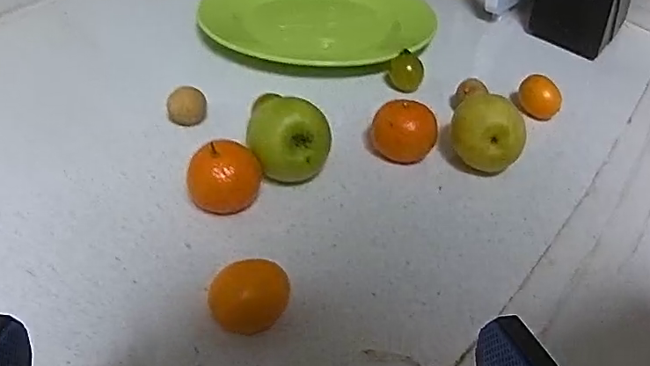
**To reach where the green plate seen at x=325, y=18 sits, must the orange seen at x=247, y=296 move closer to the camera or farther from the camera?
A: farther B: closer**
A: farther

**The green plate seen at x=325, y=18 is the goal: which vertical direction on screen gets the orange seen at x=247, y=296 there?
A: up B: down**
A: up

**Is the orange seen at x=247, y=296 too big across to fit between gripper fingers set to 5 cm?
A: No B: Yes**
A: No

